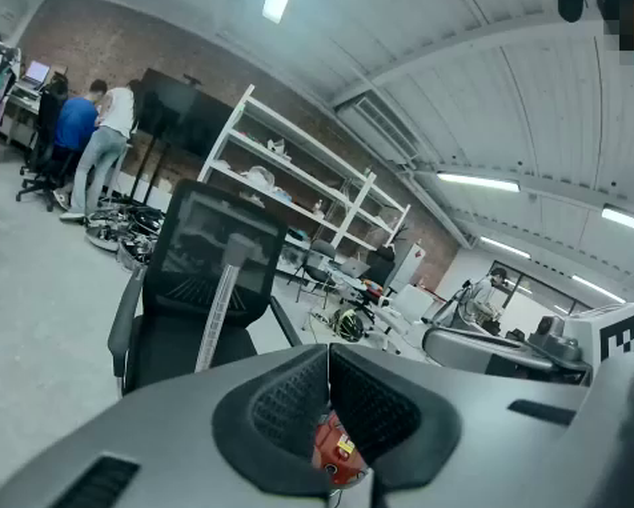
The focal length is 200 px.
Q: How far apart are pixel (454,267) and pixel (465,131) in real space, point to point?
A) 1572 centimetres
B) 886 centimetres
C) 500 centimetres
A: C
Q: How far apart are pixel (440,126) and pixel (295,231) in real space, point to point?
A) 526 centimetres
B) 2158 centimetres
C) 1065 centimetres
D) 260 centimetres
A: D
Q: How far apart are pixel (402,198) and pixel (477,222) in real space, point to point?
A) 69 centimetres
B) 40 centimetres
C) 202 centimetres
D) 118 centimetres
A: C
Q: Along the viewing direction, how far away is pixel (295,231)?
A) 297 centimetres
B) 637 centimetres
A: A
